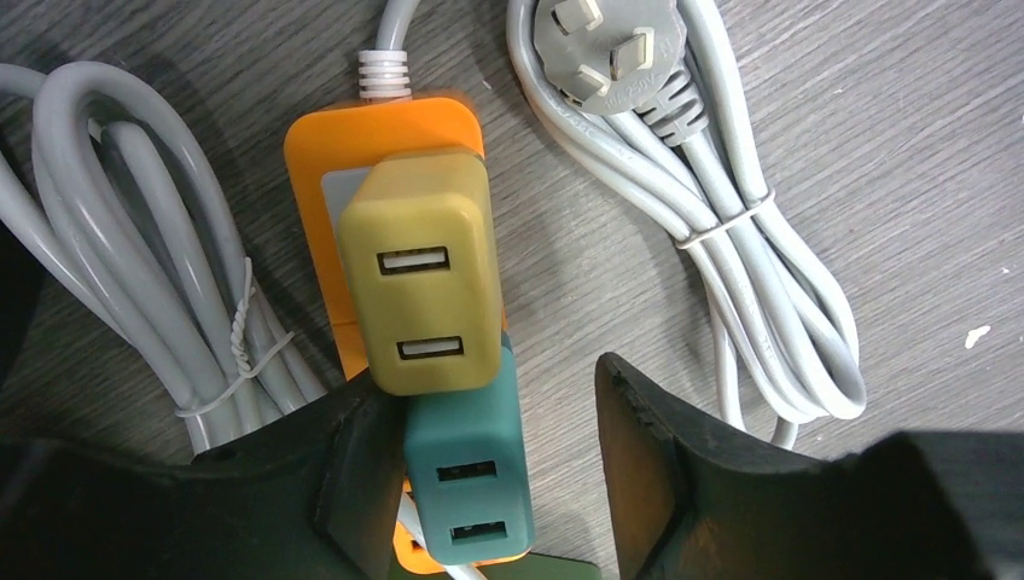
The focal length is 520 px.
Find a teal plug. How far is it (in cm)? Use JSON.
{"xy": [464, 428], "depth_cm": 10.5}
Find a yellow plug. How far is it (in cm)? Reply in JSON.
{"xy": [414, 224], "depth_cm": 8.7}
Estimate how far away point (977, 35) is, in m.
0.154
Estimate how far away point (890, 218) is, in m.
0.177
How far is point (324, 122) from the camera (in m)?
0.122
